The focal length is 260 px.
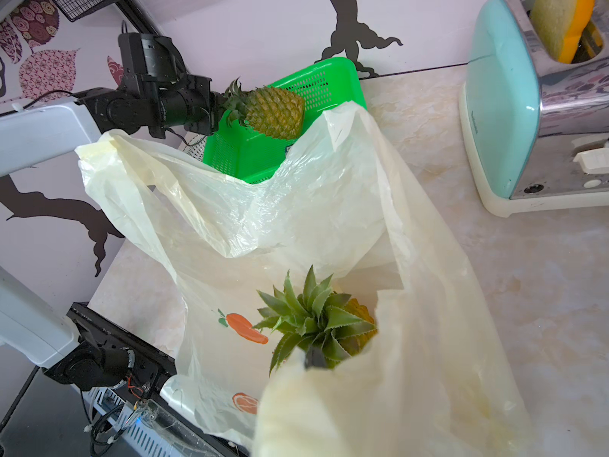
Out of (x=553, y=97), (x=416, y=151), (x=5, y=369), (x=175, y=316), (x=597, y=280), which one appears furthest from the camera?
(x=5, y=369)

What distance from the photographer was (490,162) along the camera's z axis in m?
0.37

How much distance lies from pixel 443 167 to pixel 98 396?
32.01 inches

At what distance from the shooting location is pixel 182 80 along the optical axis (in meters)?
0.43

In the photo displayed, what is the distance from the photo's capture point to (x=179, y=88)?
1.419 ft

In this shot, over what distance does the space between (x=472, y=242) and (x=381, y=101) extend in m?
0.37

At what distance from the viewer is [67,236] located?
0.69m

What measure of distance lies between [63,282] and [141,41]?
0.65m

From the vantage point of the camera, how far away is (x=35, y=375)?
0.65 m

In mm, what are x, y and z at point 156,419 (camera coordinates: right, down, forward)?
(-264, 318, 468)

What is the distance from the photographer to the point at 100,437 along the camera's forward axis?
0.50 m

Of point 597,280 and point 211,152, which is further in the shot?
point 211,152

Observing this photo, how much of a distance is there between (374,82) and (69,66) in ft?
2.50

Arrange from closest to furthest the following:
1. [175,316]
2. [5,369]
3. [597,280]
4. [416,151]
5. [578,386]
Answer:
[578,386], [597,280], [416,151], [175,316], [5,369]

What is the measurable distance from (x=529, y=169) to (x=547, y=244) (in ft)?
0.38

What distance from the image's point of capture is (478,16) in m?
0.37

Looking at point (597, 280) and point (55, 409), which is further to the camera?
point (55, 409)

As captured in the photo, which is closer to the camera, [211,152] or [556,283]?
[556,283]

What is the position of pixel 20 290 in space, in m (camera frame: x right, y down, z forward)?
(-0.398, 0.081, 0.362)

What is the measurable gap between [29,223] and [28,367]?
0.34 meters

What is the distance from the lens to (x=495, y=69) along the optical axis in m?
0.32

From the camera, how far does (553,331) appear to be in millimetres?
321

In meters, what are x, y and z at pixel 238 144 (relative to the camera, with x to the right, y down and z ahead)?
(-0.180, -0.214, 0.691)
